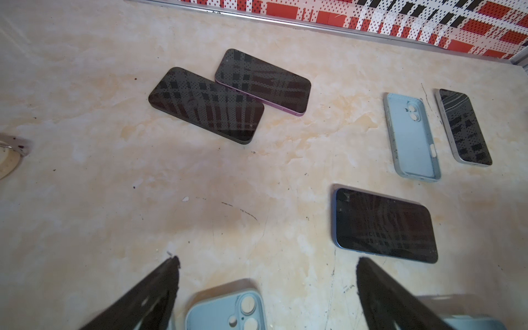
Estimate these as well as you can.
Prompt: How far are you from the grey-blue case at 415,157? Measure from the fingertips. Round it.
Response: 32 cm

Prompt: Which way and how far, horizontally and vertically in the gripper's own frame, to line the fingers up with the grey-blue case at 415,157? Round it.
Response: 24 cm to the right / 4 cm down

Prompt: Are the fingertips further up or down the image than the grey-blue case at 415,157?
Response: down

